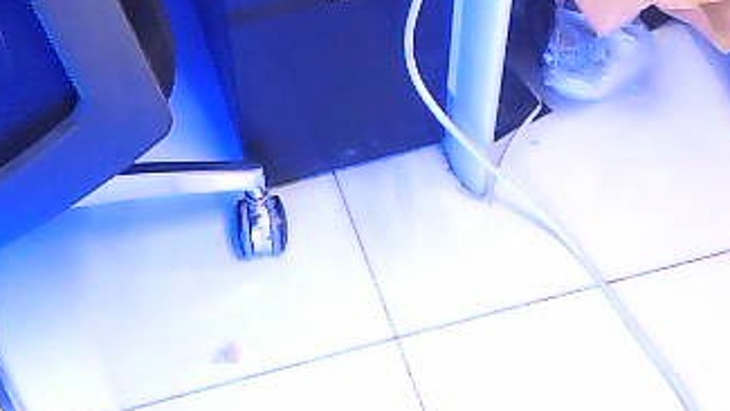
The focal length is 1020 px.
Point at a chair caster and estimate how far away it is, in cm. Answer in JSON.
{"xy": [259, 207], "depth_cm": 103.0}
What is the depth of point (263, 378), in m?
0.96
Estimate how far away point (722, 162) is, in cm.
105.5
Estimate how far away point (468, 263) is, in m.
1.01
